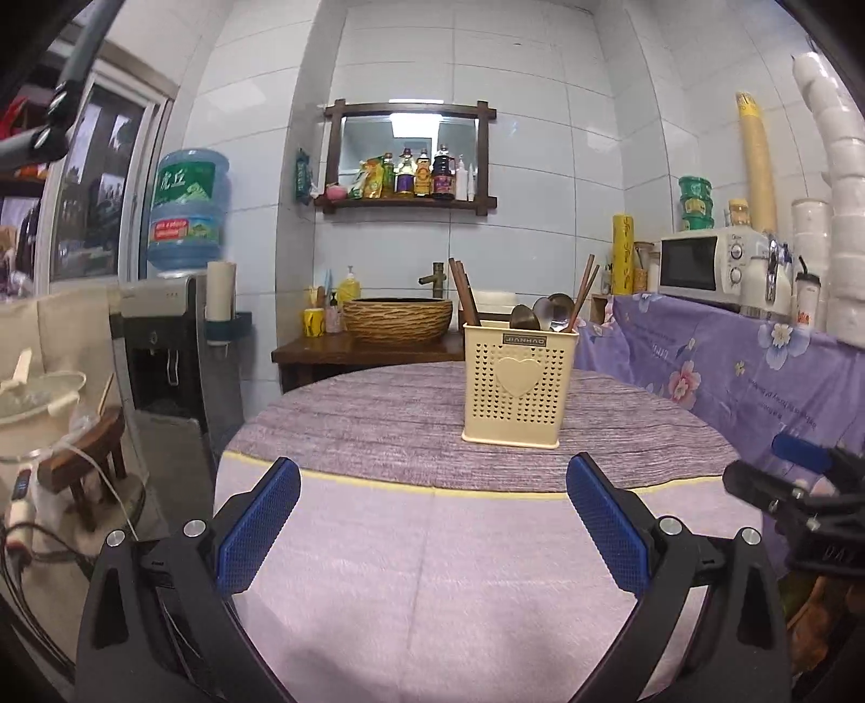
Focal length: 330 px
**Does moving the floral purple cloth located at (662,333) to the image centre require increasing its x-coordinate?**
no

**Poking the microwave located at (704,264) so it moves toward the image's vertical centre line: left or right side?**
right

